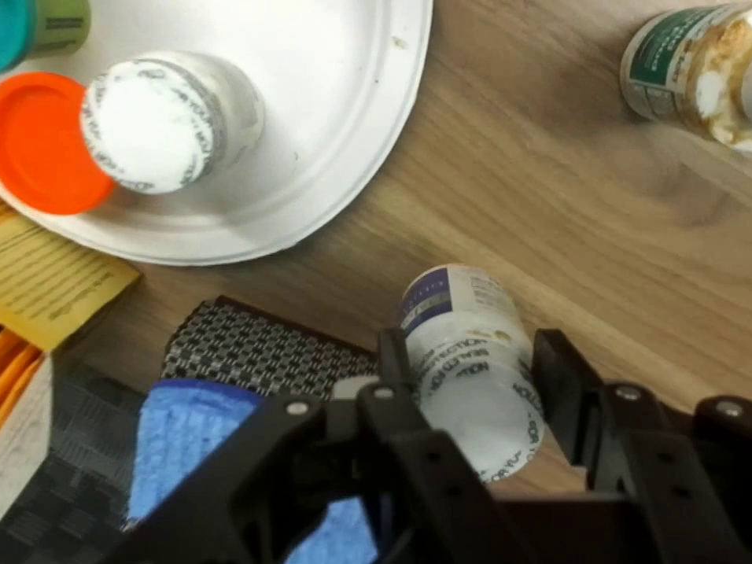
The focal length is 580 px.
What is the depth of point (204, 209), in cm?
26.0
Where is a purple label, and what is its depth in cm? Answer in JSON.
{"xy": [428, 298], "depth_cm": 19.6}
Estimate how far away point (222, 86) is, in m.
0.192
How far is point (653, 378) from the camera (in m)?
0.289
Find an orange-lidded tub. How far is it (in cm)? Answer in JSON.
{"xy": [46, 141], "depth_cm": 21.1}
